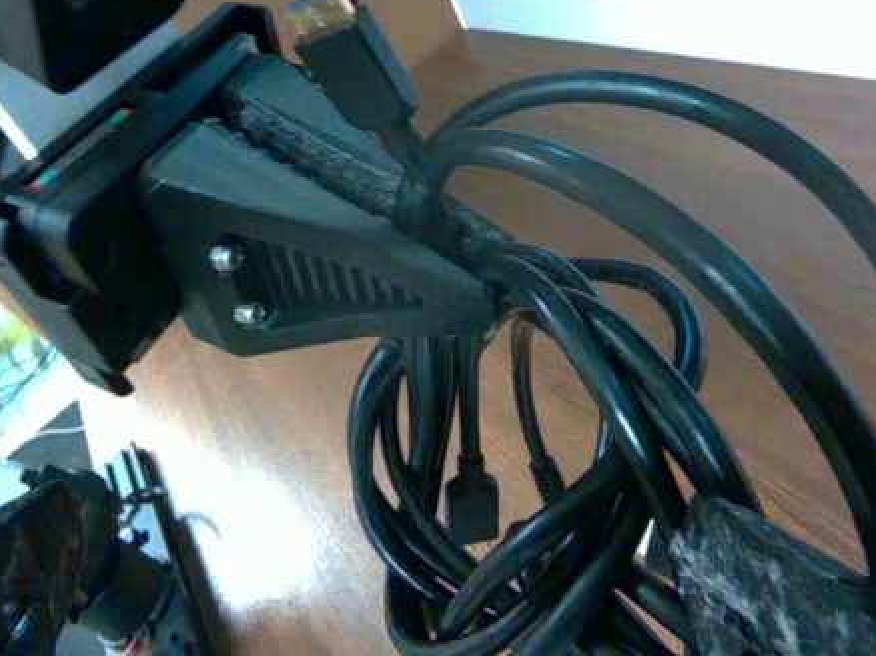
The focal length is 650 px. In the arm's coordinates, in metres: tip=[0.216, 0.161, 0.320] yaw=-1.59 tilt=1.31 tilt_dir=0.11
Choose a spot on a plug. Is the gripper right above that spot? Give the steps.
Plug: at (473, 487)
Going straight down, the gripper lands at: (482, 639)
Offset right in the image ≈ -0.005 m
Offset up in the image ≈ 0.047 m
Image right, in the arm's axes = (cos(yaw), sin(yaw)) = (cos(-1.59), sin(-1.59)) = (-0.019, -1.000)
Image up, in the arm's axes = (-sin(yaw), cos(yaw)) = (1.000, -0.019)
Move = offset right * image right + offset up * image up = -0.005 * (-0.019, -1.000) + 0.047 * (1.000, -0.019) = (0.047, 0.004) m
Target = tip + move = (0.216, 0.161) + (0.047, 0.004) = (0.263, 0.165) m
Distance to move = sqrt(0.047^2 + 0.004^2) = 0.047 m
Lined up (within 0.02 m)? 0.047 >= 0.02, so no
